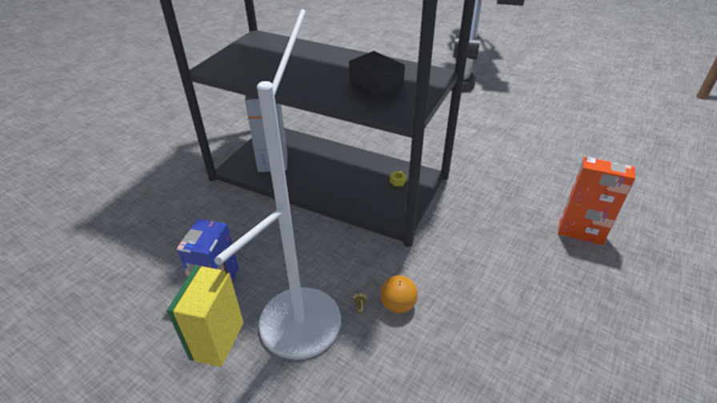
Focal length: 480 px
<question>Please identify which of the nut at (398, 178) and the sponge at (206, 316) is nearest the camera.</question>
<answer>I'd say the sponge.</answer>
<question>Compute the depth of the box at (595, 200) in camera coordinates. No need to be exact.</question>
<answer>That's 92 centimeters.</answer>
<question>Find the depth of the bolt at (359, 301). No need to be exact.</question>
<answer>86 centimeters from the camera.</answer>
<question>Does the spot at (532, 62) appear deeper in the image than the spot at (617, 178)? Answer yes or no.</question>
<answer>Yes</answer>
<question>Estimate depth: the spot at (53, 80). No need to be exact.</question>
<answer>I'd estimate 151 centimeters.</answer>
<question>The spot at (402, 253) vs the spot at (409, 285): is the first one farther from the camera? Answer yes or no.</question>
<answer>Yes</answer>
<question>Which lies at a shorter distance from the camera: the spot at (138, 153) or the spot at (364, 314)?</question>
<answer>The spot at (364, 314), I think.</answer>
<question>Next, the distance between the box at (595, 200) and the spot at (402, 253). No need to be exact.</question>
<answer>About 38 centimeters, straight-line.</answer>
